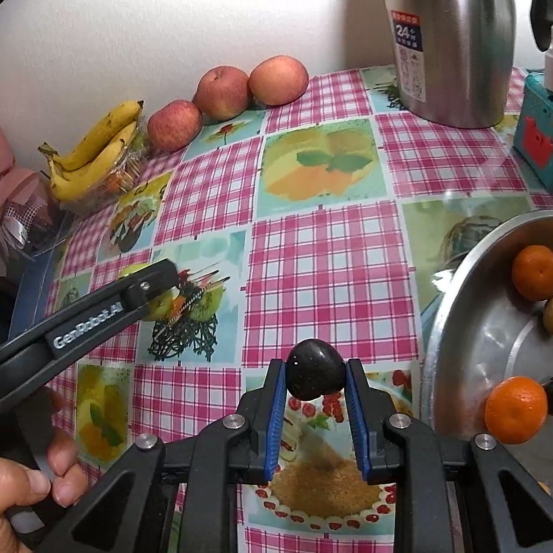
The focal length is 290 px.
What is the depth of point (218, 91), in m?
0.283
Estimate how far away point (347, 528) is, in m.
0.141
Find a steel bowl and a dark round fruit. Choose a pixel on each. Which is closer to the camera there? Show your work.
Steel bowl: at (488, 336), depth ≈ 16.0 cm
Dark round fruit: at (314, 372), depth ≈ 11.4 cm
Comparison: 11.4 < 16.0
Closer to the camera: dark round fruit
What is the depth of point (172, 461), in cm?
6.1
